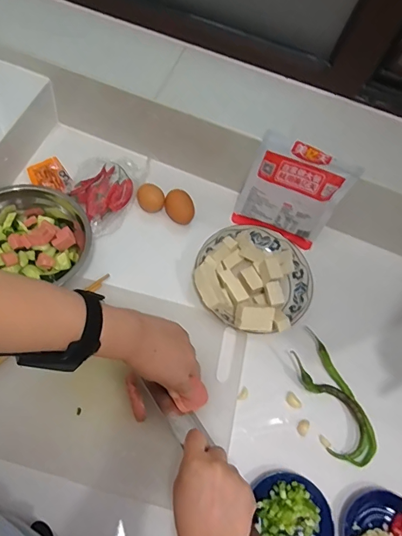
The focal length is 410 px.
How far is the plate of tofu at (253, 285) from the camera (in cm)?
61.5
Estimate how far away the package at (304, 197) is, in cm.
63.6
